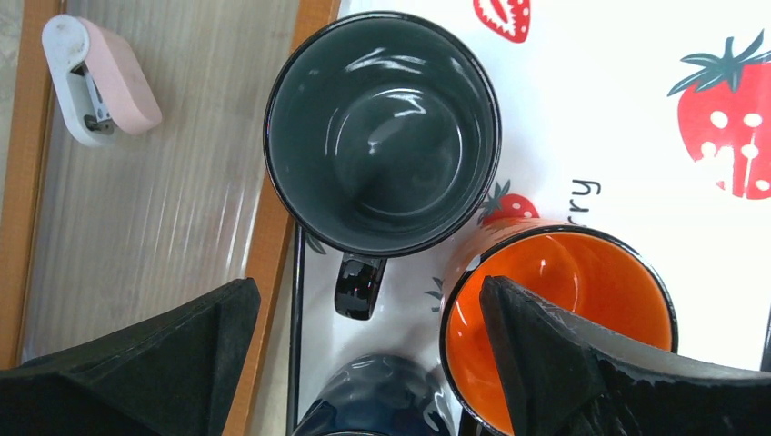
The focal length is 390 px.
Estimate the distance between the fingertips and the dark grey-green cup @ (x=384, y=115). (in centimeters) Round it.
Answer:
roughly 12 centimeters
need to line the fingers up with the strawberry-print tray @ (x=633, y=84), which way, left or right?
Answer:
right
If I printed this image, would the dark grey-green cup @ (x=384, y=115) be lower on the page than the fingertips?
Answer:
no
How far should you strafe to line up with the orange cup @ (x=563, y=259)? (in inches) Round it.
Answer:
4 inches to the right
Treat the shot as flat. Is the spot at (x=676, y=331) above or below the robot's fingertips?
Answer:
below
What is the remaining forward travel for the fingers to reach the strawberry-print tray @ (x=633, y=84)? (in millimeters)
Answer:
roughly 118 millimeters
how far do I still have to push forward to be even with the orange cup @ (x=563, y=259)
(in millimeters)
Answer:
roughly 43 millimeters
